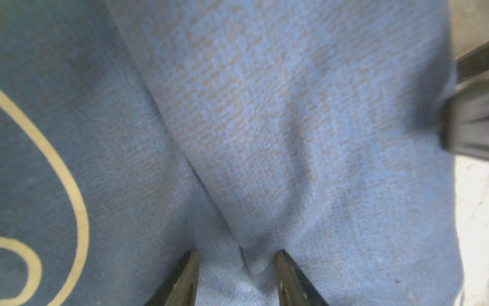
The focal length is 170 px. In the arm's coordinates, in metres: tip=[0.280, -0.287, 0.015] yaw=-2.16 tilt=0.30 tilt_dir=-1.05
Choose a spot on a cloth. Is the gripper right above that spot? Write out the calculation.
Cloth: pixel (230, 129)
Going straight down, the gripper lands at: (240, 251)
Error right in the picture ≈ -0.006 m
Error up in the picture ≈ 0.065 m
Picture right, in the arm's axes = (cos(yaw), sin(yaw)) = (cos(-2.16), sin(-2.16)) = (-0.556, -0.831)
Picture up, in the arm's axes = (-sin(yaw), cos(yaw)) = (0.831, -0.556)
Move = error right × picture right + error up × picture up = -0.006 × (-0.556, -0.831) + 0.065 × (0.831, -0.556) = (0.057, -0.031) m
New position = tip + move = (0.280, -0.287) + (0.057, -0.031) = (0.337, -0.318) m
Length of the move = √(0.057² + (-0.031)²) = 0.065 m
Lined up (within 0.02 m)? 0.065 ≥ 0.02, so no
